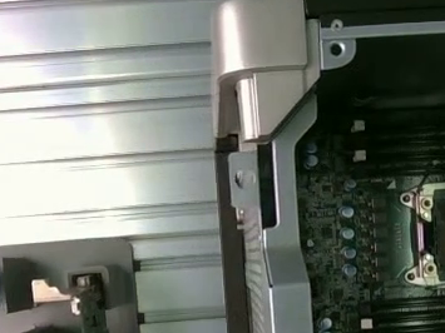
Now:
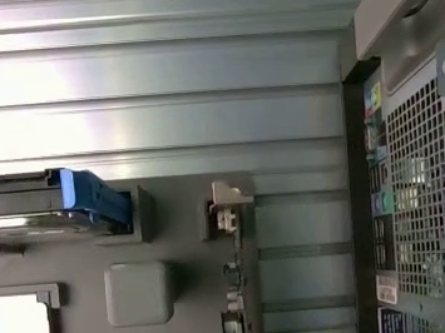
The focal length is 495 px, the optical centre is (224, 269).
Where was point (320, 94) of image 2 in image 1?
[198, 160]
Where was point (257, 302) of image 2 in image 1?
out of view
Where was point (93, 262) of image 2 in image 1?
out of view
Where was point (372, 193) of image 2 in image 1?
[244, 262]
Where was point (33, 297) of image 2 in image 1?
out of view
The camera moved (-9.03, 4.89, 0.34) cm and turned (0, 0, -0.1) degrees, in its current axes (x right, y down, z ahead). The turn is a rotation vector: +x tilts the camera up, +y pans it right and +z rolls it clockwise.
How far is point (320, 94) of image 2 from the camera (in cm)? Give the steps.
Same point in image 1: (198, 160)
Lens distortion: small
With the camera's turn undone = (198, 160) rotated by (0, 0, 0.1) degrees = (198, 160)
Shift in x = 198 - 320 = -122 px
Pixels from centre = 198 - 224 = -26 px
Depth = (focal length · move right - pixels from centre · move ahead) / shift = (495 · (-9.03) - (-26) · 0.34) / (-122) = (-4469.85 - (-8.84)) / (-122) = -4461.01 / (-122) = 36.6 cm
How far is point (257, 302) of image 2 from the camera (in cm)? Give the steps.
Same point in image 1: out of view, so can't triangulate
Depth ≈ 36.8 cm
